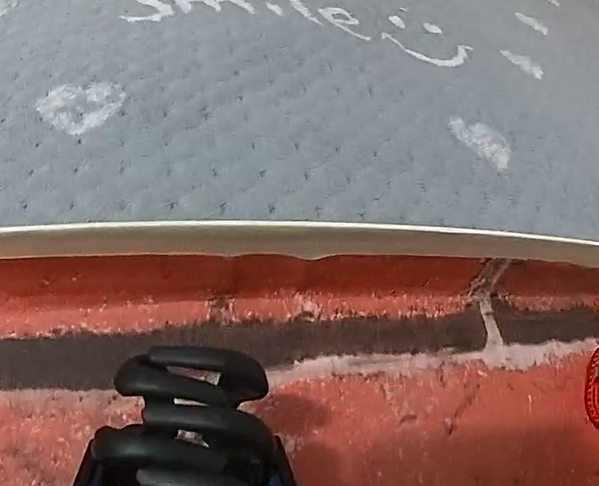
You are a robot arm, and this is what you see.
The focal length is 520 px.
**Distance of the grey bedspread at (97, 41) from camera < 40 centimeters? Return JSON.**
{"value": true}

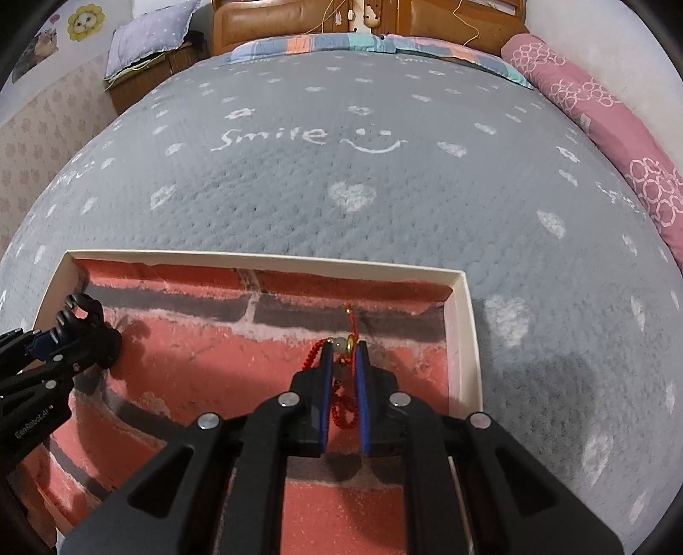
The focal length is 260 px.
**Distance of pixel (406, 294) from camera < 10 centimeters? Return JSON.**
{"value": false}

